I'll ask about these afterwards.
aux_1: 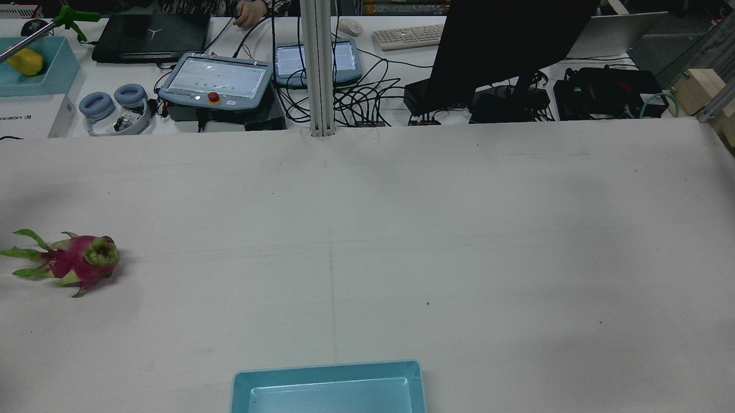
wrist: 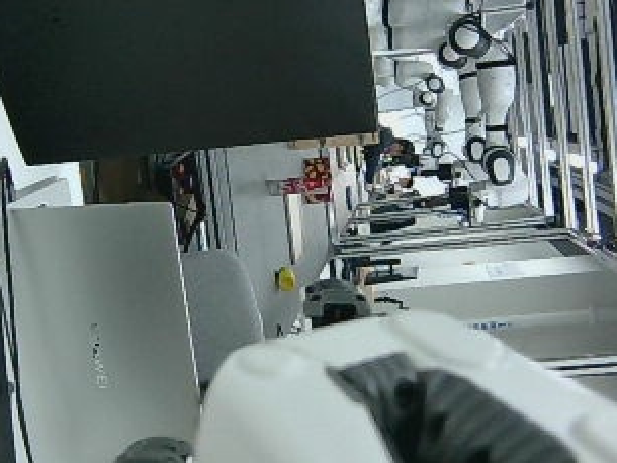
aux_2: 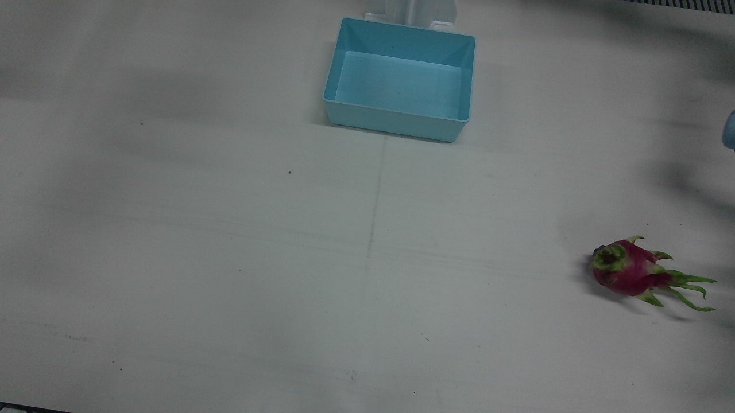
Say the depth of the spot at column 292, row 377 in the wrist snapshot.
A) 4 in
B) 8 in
A
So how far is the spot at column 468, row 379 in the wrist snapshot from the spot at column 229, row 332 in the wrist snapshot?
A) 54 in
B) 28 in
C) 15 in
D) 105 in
A
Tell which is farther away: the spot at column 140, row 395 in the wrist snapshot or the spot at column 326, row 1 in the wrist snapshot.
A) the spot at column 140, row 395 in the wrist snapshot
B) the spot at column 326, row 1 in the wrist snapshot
A
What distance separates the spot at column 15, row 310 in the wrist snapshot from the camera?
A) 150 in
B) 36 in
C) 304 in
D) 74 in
B
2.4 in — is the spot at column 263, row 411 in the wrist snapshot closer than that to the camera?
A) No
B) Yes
A
